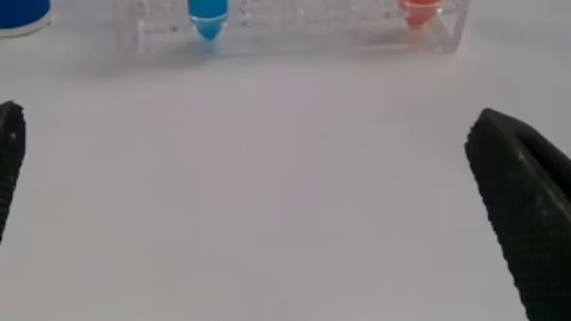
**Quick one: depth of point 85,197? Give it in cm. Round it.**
It's roughly 31cm from the lens.

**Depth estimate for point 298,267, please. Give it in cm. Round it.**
It's about 29cm away.

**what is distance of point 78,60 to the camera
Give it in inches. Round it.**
I'd say 16in.

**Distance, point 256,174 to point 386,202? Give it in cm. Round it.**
Somewhere around 7cm.

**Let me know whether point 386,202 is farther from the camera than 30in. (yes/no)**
No

